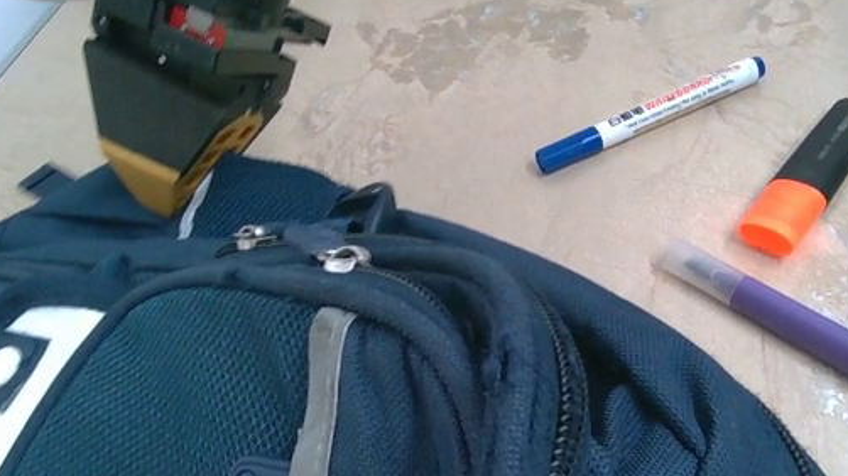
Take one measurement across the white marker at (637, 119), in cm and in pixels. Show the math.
True span: about 13.6 cm
Endpoints: (537, 164), (765, 64)
Apparent span = sqrt((765 - 537)^2 + (164 - 64)^2) = 249 px
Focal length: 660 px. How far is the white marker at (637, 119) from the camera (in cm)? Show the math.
Distance from the camera = focal length * true span / apparent span = 660 * 13.6 / 249 = 36.0 cm
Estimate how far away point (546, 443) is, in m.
0.08
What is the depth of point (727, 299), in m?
0.28
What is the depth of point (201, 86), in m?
0.23
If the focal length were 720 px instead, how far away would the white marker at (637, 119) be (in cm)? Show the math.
Distance from the camera = focal length * true span / apparent span = 720 * 13.6 / 249 = 39.3 cm
